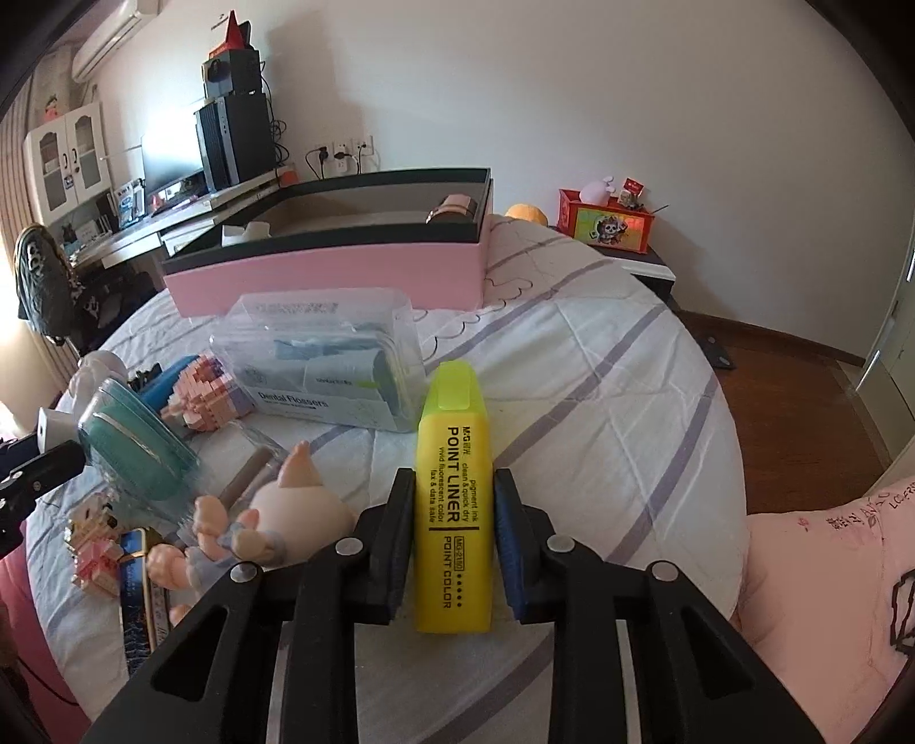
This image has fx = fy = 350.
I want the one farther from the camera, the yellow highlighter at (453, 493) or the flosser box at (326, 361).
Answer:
The flosser box is more distant.
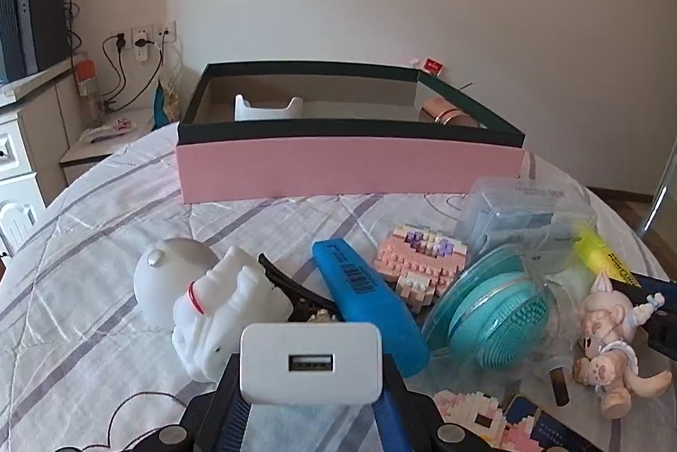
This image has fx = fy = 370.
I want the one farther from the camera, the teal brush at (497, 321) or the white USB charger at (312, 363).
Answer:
The teal brush is more distant.
